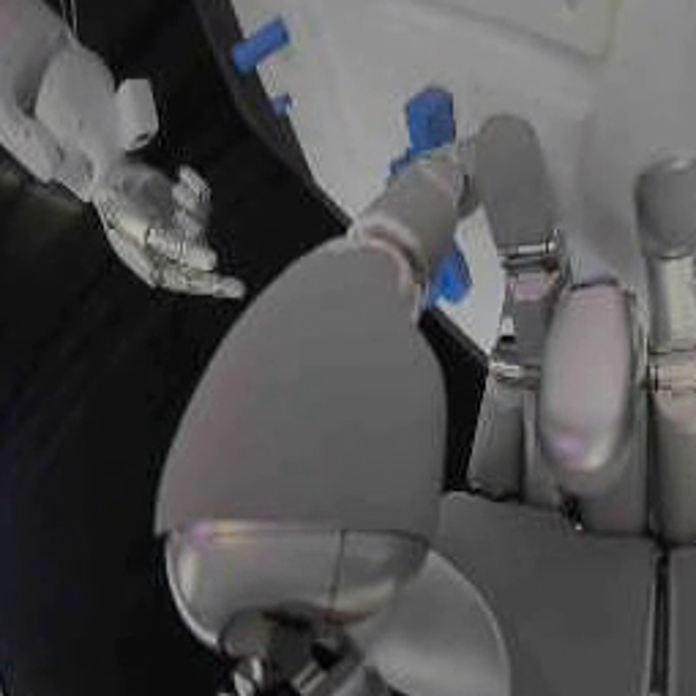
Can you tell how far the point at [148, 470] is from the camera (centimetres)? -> Around 91.8 cm.
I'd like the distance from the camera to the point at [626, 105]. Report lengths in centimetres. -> 7.4 cm, roughly.
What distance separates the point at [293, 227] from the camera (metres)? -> The point at [293, 227] sits about 0.969 m away.
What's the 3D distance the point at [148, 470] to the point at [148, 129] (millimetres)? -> My estimate is 802 mm.
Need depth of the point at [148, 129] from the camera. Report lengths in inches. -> I'd estimate 12.3 in.
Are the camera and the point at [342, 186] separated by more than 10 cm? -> Yes.
